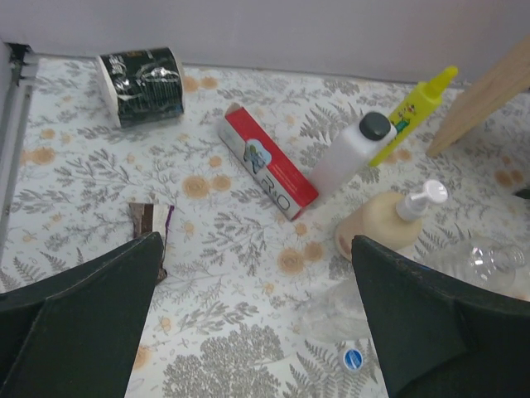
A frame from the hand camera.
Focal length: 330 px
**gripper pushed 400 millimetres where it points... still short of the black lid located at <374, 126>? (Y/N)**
N

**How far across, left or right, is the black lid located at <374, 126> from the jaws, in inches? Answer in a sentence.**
The side offset from the fingertips to the black lid located at <374, 126> works out to 5.4 inches right.

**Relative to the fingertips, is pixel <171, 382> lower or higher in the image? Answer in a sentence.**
In the image, pixel <171, 382> appears lower than the fingertips.

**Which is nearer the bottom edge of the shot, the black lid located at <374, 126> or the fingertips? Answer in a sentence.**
The fingertips are closer to the bottom edge than the black lid located at <374, 126>.

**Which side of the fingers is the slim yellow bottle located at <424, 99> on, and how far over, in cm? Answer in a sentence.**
The TCP must translate sideways to align with the slim yellow bottle located at <424, 99>, by 22.9 centimetres right.

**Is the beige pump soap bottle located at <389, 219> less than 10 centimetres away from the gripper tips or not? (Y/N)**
N

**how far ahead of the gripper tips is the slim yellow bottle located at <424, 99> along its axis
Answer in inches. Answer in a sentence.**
The forward distance from the fingertips along the gripper's pointing direction to the slim yellow bottle located at <424, 99> is 12.4 inches.

